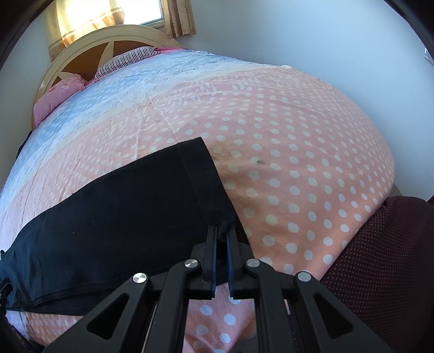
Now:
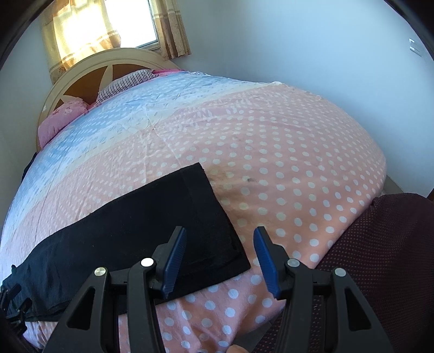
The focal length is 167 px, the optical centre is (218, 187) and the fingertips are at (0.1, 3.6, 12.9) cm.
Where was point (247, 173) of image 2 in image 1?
[256, 154]
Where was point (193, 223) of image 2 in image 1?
[191, 211]
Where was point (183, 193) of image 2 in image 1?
[179, 173]
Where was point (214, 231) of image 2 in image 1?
[216, 222]
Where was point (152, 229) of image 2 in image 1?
[140, 216]
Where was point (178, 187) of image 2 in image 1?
[173, 165]
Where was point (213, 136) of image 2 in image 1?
[217, 111]
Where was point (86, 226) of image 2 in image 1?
[67, 209]
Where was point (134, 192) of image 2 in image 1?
[122, 169]
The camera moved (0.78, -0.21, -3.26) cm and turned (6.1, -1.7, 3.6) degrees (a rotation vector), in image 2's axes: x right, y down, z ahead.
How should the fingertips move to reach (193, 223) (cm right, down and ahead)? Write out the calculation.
Same point in image 1: (191, 211)
Lens distortion: small
With the camera's turn undone = (191, 211) rotated by (-6.1, 1.7, -3.6) degrees = (198, 231)
Parallax in y = 231 - 223 = 8 px, too small to triangulate
Depth ~ 16.0 cm
Right of the camera = (x - centre x) * depth / focal length = (193 - 218) * 16.0 / 167 = -2.4 cm
Down from the camera = (y - centre y) * depth / focal length = (223 - 187) * 16.0 / 167 = 3.4 cm
From the fingertips = (right, down, depth) - fingertips = (-2.4, 3.4, 16.0) - (0.1, 3.6, 12.9) = (-2.5, -0.2, 3.1) cm
Between the fingers? no
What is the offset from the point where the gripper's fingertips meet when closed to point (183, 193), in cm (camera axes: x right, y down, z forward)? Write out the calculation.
Same point in image 1: (179, 173)
Lens distortion: small
With the camera's turn undone = (179, 173) rotated by (-6.1, 1.7, -3.6) degrees = (184, 193)
Parallax in x = 184 - 183 = 1 px, too small to triangulate
Depth ~ 17.7 cm
Right of the camera = (x - centre x) * depth / focal length = (183 - 218) * 17.7 / 167 = -3.7 cm
Down from the camera = (y - centre y) * depth / focal length = (193 - 187) * 17.7 / 167 = 0.6 cm
From the fingertips = (right, down, depth) - fingertips = (-3.7, 0.6, 17.7) - (0.1, 3.6, 12.9) = (-3.8, -3.0, 4.8) cm
Between the fingers? no
